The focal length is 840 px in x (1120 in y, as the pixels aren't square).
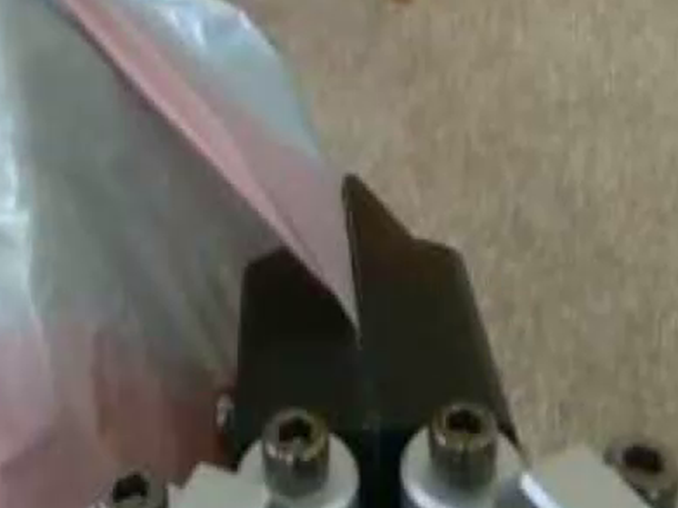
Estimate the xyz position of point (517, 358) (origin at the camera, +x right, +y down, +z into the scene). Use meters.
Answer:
(0.087, 0.037, 0.423)

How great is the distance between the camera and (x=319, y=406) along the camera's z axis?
10.2cm

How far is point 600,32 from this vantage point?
18.79 inches

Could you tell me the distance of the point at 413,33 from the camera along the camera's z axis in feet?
1.626

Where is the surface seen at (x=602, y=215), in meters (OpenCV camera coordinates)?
(0.134, -0.016, 0.440)

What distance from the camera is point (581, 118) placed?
0.461m

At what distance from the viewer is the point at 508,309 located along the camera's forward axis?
43.1cm

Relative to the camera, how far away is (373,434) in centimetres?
9.9

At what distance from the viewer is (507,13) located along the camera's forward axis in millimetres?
490

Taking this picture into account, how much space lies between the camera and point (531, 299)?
1.417ft

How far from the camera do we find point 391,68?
19.28 inches

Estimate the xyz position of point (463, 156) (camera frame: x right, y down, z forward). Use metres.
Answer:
(0.067, -0.041, 0.462)
